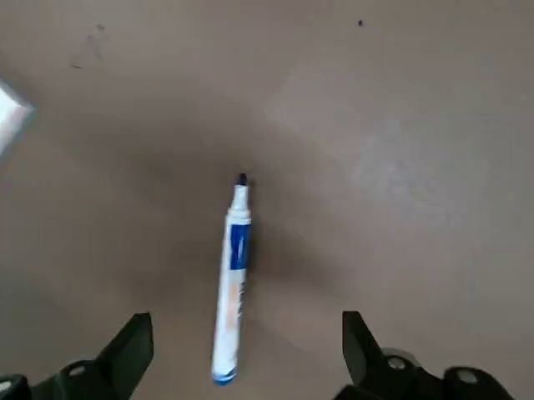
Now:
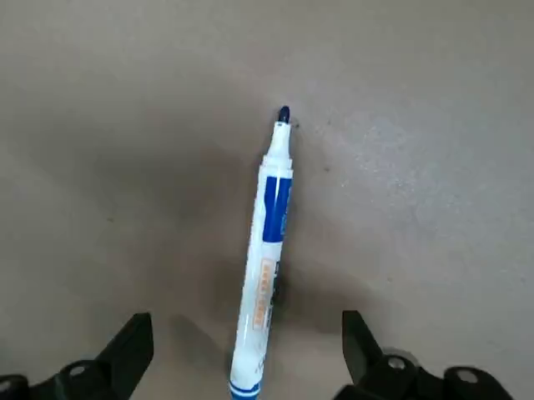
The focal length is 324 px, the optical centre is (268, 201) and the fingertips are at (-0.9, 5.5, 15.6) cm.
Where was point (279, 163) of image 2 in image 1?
[240, 215]
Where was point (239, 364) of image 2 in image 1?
[218, 357]
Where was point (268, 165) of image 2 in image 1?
[232, 215]
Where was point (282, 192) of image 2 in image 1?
[243, 234]
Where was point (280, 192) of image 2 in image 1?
[242, 235]
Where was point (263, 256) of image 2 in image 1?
[231, 280]
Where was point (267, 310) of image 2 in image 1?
[236, 317]
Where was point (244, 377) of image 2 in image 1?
[222, 366]
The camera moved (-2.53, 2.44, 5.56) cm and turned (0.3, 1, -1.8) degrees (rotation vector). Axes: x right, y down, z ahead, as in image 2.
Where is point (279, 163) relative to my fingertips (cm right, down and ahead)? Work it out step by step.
In image 1: (240, 215)
Lens distortion: small
Corrected for the turn = (240, 215) rotated by (-0.3, -1, 1.8) degrees = (234, 216)
Disparity in y = 216 - 163 = 53 px
Pixels from centre = 216 - 201 = 15 px
Depth = (focal length × move down - pixels from centre × move ahead) / disparity = (324 × 2.44 - 15 × 5.56) / 53 = (790.56 - 83.4) / 53 = 707.16 / 53 = 13.3 cm
Right of the camera = (x - centre x) × depth / focal length = (279 - 268) × 13.3 / 324 = 0.5 cm
Down from the camera = (y - centre y) × depth / focal length = (163 - 201) × 13.3 / 324 = -1.6 cm
Offset = (right, down, depth) - fingertips = (0.5, -1.6, 13.3) - (-0.9, 5.5, 15.6) = (1.4, -7.1, -2.3) cm
Would the fingertips close on that exact spot? no
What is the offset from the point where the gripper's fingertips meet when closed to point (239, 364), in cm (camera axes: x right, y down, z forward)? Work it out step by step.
In image 1: (218, 357)
Lens distortion: small
Corrected for the turn = (218, 357) rotated by (-0.3, -1, 1.8) degrees = (207, 358)
Disparity in x = 207 - 239 = -32 px
Pixels from centre = 207 - 268 = -61 px
Depth = (focal length × move right - pixels from centre × move ahead) / disparity = (324 × (-2.53) - (-61) × 5.56) / (-32) = (-819.72 - (-339.16)) / (-32) = -480.56 / (-32) = 15.0 cm
Right of the camera = (x - centre x) × depth / focal length = (239 - 268) × 15.0 / 324 = -1.3 cm
Down from the camera = (y - centre y) × depth / focal length = (364 - 201) × 15.0 / 324 = 7.5 cm
Offset = (right, down, depth) - fingertips = (-1.3, 7.5, 15.0) - (-0.9, 5.5, 15.6) = (-0.4, 2.0, -0.6) cm
Would the fingertips close on that exact spot? no
